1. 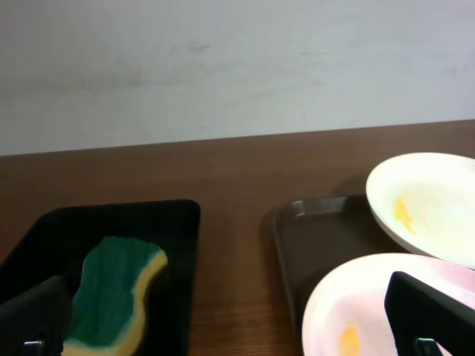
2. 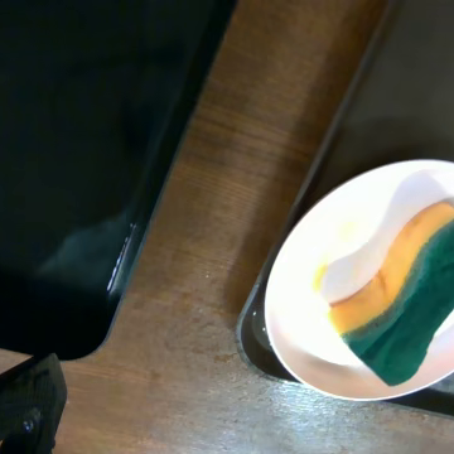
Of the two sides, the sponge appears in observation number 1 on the left.
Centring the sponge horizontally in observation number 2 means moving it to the left.
